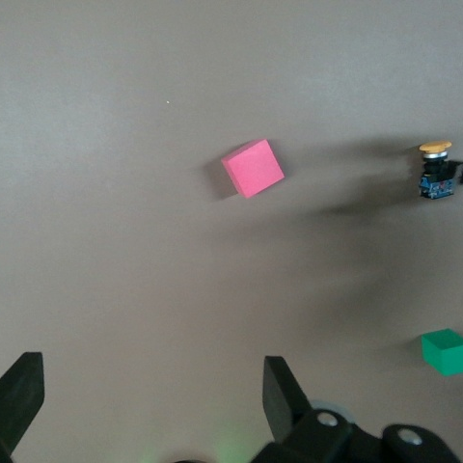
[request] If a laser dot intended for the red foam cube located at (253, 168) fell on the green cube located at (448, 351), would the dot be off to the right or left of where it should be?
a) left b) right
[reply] b) right
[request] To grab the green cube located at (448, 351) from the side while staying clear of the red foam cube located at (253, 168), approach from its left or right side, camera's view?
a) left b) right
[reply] b) right
